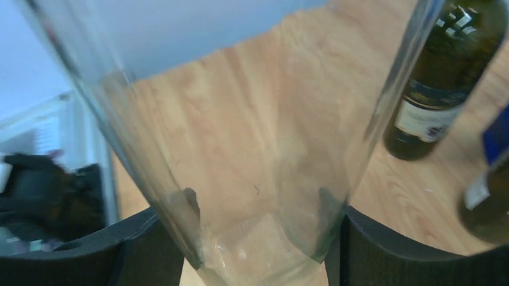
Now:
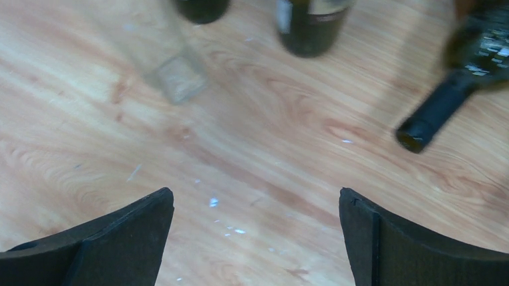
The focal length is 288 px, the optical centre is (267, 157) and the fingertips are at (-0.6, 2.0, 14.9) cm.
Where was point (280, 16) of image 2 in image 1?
[473, 196]
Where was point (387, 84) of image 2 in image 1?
out of view
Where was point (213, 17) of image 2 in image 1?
[407, 157]
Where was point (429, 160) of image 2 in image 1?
out of view
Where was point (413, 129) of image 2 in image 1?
out of view
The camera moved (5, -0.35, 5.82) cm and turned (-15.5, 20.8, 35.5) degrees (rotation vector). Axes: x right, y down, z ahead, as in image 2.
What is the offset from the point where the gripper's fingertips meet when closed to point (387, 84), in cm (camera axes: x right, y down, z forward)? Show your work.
In image 1: out of view, so can't triangulate
Depth by eye ≈ 32.8 cm
Right of the camera = (x − centre x) × depth / focal length = (387 − 267) × 32.8 / 288 = 13.7 cm
Down from the camera = (y − centre y) × depth / focal length = (84 − 157) × 32.8 / 288 = -8.3 cm
Offset = (right, down, depth) − fingertips = (13.7, -8.3, 32.8) − (-0.6, 2.0, 14.9) = (14.3, -10.3, 17.9) cm
Between the fingers? no
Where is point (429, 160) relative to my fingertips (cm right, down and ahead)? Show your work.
In image 1: out of view, so can't triangulate
Depth by eye ≈ 31.4 cm
Right of the camera = (x − centre x) × depth / focal length = (429 − 267) × 31.4 / 288 = 17.7 cm
Down from the camera = (y − centre y) × depth / focal length = (160 − 157) × 31.4 / 288 = 0.3 cm
Offset = (right, down, depth) − fingertips = (17.7, 0.3, 31.4) − (-0.6, 2.0, 14.9) = (18.3, -1.7, 16.5) cm
Between the fingers? no
